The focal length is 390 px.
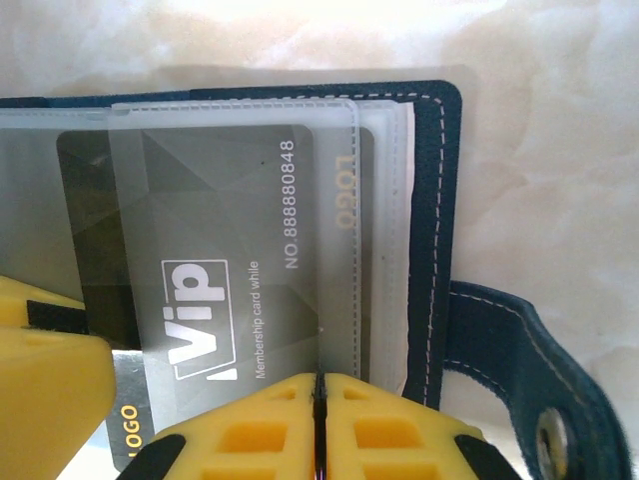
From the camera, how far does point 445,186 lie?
80 millimetres

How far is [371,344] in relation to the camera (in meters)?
0.087

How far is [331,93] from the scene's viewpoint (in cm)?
8.4

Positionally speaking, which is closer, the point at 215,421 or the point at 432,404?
the point at 215,421

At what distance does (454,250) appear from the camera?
0.087 metres

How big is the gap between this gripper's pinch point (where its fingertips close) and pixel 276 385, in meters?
0.016

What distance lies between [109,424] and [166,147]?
0.074 meters

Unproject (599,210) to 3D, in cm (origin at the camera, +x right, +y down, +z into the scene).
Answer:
(5.7, -0.7, 7.8)

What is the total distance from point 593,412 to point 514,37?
6.8cm

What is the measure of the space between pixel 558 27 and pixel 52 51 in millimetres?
118

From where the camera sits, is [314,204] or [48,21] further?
[48,21]

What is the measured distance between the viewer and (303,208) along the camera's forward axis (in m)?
0.080

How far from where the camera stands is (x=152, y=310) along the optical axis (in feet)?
0.296

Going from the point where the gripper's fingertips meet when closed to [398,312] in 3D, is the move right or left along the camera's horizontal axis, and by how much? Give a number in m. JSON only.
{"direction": "right", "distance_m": 0.017}

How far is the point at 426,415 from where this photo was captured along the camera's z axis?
69mm

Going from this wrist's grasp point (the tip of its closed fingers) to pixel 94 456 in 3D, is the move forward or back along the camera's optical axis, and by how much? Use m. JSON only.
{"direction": "forward", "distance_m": 0.017}

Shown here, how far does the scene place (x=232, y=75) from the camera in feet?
0.298

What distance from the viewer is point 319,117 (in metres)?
0.075

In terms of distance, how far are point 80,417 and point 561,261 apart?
0.098 metres

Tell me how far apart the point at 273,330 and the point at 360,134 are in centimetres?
4.6

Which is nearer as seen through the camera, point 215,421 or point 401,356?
point 215,421

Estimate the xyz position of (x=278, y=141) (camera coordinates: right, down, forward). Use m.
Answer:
(-0.008, -0.020, 0.077)

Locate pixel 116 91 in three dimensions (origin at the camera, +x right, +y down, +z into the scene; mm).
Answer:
(-52, -39, 99)

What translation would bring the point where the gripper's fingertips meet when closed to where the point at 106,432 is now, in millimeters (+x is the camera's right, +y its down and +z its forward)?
(-59, 16, 13)

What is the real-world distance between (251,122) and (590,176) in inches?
2.69
